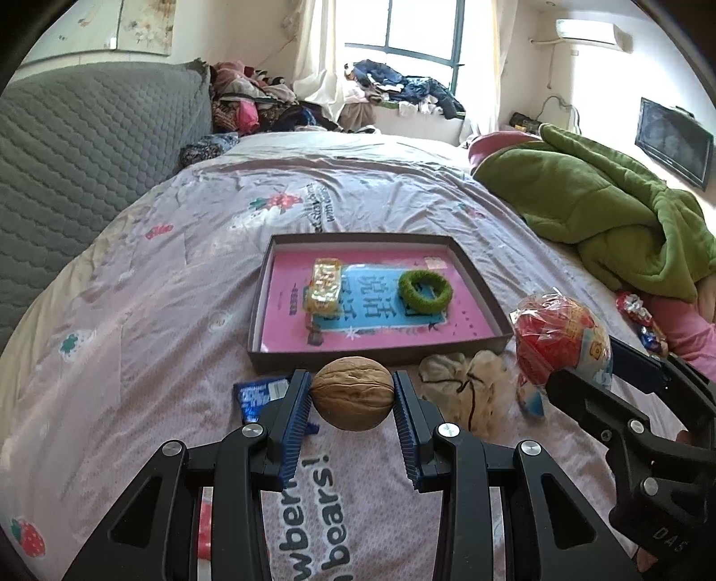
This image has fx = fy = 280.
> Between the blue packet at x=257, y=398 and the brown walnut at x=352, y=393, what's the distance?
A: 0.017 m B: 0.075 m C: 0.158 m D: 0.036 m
C
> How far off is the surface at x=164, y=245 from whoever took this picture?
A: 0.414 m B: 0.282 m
A
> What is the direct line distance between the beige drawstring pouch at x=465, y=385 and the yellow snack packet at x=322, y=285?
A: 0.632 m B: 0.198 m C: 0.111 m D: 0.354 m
B
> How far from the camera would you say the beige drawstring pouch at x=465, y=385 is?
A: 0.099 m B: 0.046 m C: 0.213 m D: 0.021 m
C
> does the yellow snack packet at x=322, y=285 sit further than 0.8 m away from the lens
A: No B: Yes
A
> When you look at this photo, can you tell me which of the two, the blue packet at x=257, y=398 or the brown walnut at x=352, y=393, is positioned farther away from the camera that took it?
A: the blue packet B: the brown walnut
A
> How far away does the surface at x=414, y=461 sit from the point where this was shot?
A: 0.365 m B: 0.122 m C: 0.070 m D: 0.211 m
C
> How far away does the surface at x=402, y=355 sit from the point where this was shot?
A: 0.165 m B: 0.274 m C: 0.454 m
B
